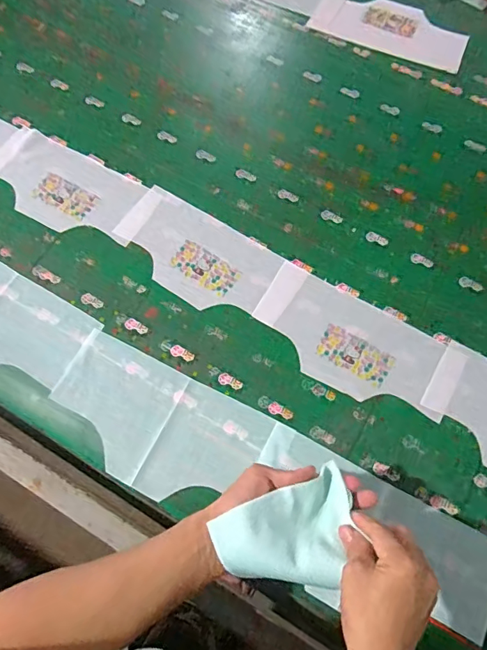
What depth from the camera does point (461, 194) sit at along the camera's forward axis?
28.61 inches

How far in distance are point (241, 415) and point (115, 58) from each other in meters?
0.677

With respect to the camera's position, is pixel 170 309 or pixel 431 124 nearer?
pixel 170 309

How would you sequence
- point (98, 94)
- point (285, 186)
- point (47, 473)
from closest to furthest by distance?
point (47, 473)
point (285, 186)
point (98, 94)

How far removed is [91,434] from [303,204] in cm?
45.5

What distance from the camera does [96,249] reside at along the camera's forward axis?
682 millimetres

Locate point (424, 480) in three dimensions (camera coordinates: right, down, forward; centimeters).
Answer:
(22.5, 19.3, 57.3)

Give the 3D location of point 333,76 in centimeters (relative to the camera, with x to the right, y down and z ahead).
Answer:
(15.9, -44.0, 81.5)

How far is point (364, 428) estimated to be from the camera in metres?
0.594

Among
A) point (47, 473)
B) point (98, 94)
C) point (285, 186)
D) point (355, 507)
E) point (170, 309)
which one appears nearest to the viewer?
point (355, 507)

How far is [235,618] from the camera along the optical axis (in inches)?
19.58

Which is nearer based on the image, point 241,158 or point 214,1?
point 241,158

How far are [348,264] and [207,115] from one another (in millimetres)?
359

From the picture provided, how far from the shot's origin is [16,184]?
0.721m

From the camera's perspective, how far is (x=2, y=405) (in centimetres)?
60.5

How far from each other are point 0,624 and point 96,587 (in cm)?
7.3

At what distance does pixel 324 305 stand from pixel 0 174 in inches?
21.54

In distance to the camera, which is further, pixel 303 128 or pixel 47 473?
pixel 303 128

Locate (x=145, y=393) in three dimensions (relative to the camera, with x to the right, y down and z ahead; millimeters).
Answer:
(-129, 89, 603)

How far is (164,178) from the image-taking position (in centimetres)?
73.6

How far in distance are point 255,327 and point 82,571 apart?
0.358m

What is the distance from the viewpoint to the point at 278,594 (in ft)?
1.752

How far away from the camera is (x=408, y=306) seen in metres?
0.654
